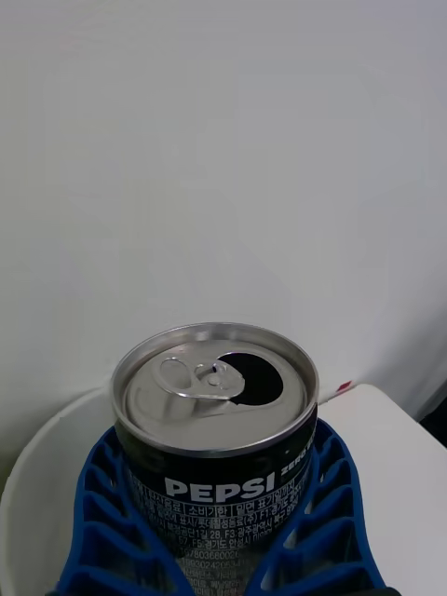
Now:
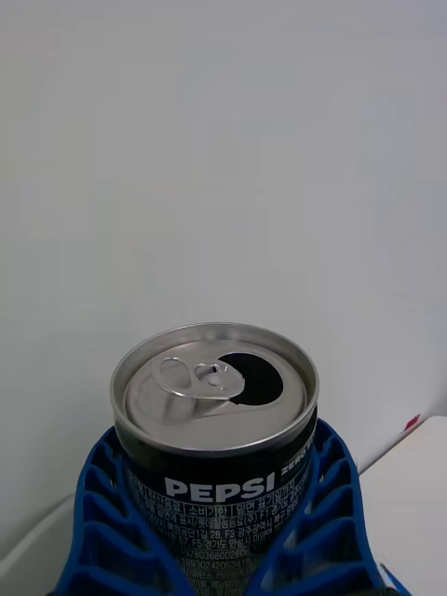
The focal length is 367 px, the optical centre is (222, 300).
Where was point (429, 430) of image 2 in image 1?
[356, 394]
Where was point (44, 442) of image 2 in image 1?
[81, 350]
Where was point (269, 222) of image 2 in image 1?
[261, 221]
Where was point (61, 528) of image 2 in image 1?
[84, 409]
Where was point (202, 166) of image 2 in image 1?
[222, 179]
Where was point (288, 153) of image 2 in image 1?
[284, 174]
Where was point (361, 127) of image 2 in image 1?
[343, 159]
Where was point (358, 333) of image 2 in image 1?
[313, 310]
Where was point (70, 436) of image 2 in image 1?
[98, 349]
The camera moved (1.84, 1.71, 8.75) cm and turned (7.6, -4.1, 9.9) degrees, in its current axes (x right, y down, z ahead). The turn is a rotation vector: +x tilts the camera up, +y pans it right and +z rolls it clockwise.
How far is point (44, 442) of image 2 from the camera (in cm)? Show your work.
Match in image 1: (81, 350)
Lens distortion: small
With the camera's turn undone = (81, 350) rotated by (-7.6, 4.1, -9.9) degrees = (121, 420)
Shift in x = 121 - 44 = 77 px
Pixels from centre = 121 - 222 = -101 px
Depth = (focal length · move right - pixels from centre · move ahead) / shift = (367 · 1.84 - (-101) · 8.75) / 77 = (675.28 - (-883.75)) / 77 = 1559.03 / 77 = 20.2 cm
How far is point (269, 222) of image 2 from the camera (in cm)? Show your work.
Match in image 1: (261, 221)
Lens distortion: small
With the camera's turn undone = (261, 221) rotated by (-7.6, 4.1, -9.9) degrees = (277, 262)
Shift in y = 262 - 222 = 40 px
Pixels from centre = 262 - 300 = -38 px
Depth = (focal length · move down - pixels from centre · move ahead) / shift = (367 · 1.71 - (-38) · 8.75) / 40 = (627.57 - (-332.5)) / 40 = 960.07 / 40 = 24.0 cm
